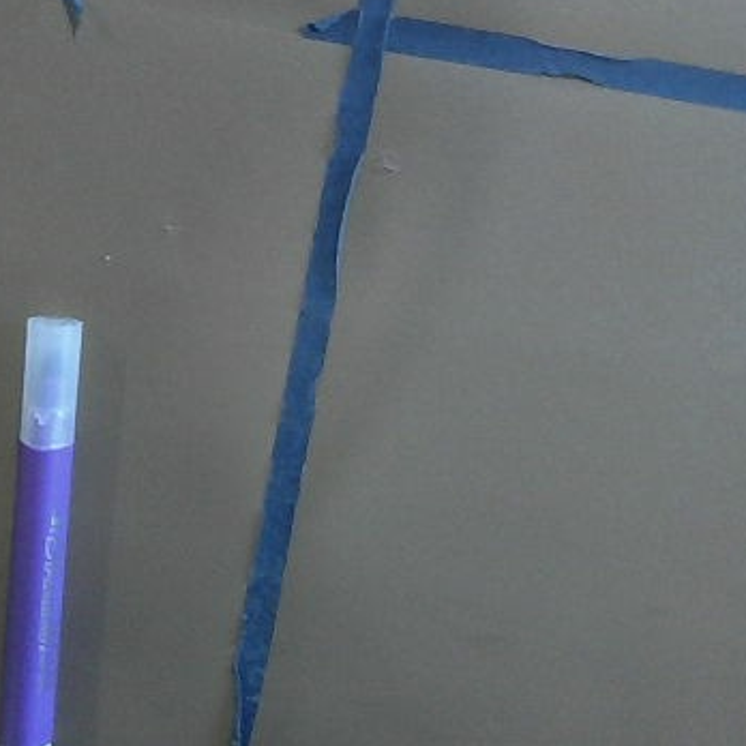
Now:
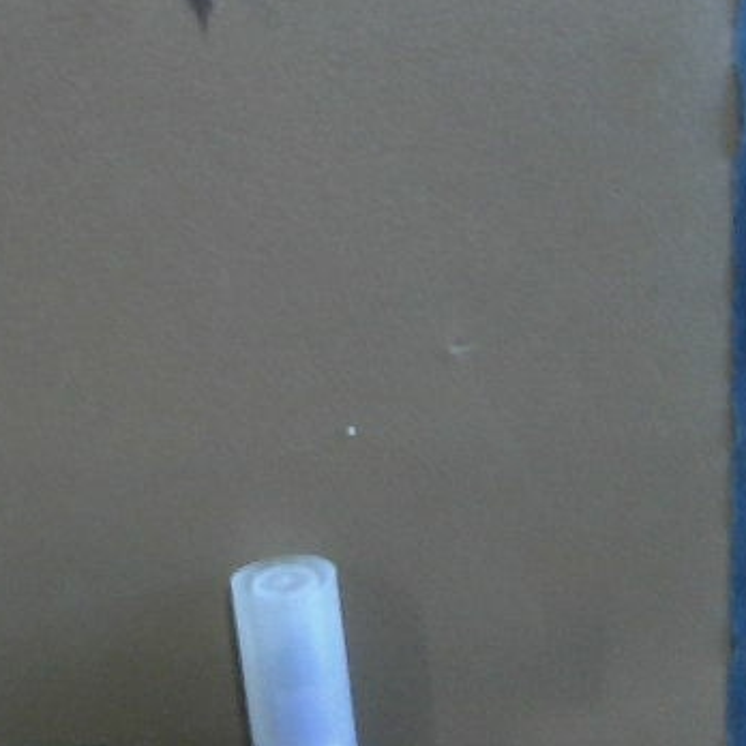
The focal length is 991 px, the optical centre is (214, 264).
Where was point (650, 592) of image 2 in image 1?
[244, 376]
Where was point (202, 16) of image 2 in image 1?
[74, 28]
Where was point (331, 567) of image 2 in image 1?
[81, 323]
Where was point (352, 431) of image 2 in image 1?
[108, 258]
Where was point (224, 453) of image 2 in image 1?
[40, 255]
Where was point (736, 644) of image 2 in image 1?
[283, 413]
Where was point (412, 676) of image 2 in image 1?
[113, 394]
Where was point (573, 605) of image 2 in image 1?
[203, 374]
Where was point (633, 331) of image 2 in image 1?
[260, 237]
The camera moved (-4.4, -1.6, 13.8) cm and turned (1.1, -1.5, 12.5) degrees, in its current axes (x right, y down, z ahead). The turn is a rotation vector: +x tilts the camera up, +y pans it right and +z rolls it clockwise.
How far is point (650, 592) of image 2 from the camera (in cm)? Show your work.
In image 1: (244, 376)
Lens distortion: small
With the camera's turn undone = (244, 376) rotated by (-1.1, 1.5, -12.5) degrees = (296, 383)
Parallax in x = 296 − 650 = -354 px
Pixels from centre = 296 − 214 = 82 px
Depth = (focal length × move right − pixels from centre × move ahead) / parallax = (991 × (-4.4) − 82 × 13.8) / (-354) = (-4360.4 − 1131.6) / (-354) = -5492 / (-354) = 15.5 cm
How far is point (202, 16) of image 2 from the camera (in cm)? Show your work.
In image 1: (74, 28)
Lens distortion: small
With the camera's turn undone = (74, 28) rotated by (-1.1, 1.5, -12.5) degrees = (55, 81)
Parallax in x = 55 − 202 = -147 px
Pixels from centre = 55 − 214 = -159 px
Depth = (focal length × move right − pixels from centre × move ahead) / parallax = (991 × (-4.4) − (-159) × 13.8) / (-147) = (-4360.4 − (-2194.2)) / (-147) = -2166.2 / (-147) = 14.7 cm
